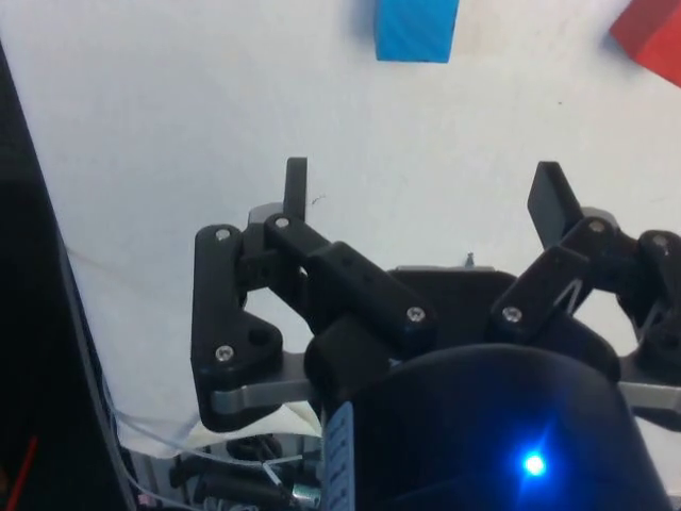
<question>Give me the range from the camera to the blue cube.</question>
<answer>About 41.5 centimetres.</answer>
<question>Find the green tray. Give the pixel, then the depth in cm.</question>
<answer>I don't see the green tray anywhere in the frame.</answer>
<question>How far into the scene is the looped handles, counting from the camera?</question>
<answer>I can't find the looped handles in this picture.</answer>
